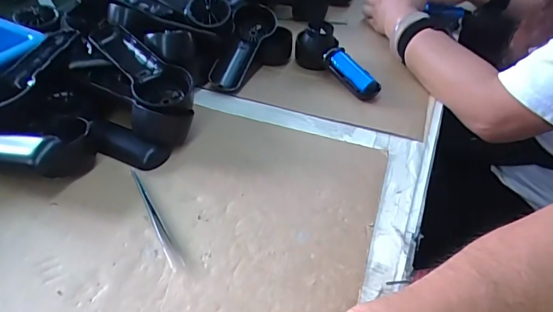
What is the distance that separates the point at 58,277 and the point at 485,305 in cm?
29.9

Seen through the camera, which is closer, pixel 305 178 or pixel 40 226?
pixel 40 226

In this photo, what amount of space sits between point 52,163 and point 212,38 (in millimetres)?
264

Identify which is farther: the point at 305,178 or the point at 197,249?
the point at 305,178

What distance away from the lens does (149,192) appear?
15.80 inches

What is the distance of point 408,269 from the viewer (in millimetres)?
366

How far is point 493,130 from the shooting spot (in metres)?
0.519

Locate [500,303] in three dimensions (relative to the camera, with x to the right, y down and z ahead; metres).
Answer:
(0.135, 0.089, 0.263)

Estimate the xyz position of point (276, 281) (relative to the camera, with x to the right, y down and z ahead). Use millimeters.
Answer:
(0, 98, 342)

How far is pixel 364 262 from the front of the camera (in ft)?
1.197

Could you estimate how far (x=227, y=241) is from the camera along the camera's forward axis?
369mm

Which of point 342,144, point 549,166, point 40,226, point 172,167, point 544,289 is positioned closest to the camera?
point 544,289

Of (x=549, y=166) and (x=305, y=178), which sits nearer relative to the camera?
(x=305, y=178)

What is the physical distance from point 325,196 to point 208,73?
0.241 m

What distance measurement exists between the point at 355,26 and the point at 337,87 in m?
0.225

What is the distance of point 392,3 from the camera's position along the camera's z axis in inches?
28.24

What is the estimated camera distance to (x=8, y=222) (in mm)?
371

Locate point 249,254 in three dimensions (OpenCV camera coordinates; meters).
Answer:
(-0.023, 0.081, 0.360)

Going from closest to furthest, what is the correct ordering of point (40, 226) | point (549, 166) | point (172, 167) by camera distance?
point (40, 226) → point (172, 167) → point (549, 166)

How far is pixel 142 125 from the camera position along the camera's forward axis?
0.440 metres

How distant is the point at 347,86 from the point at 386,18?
228 millimetres

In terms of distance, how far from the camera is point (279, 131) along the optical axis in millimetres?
508

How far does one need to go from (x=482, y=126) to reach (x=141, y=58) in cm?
41.0
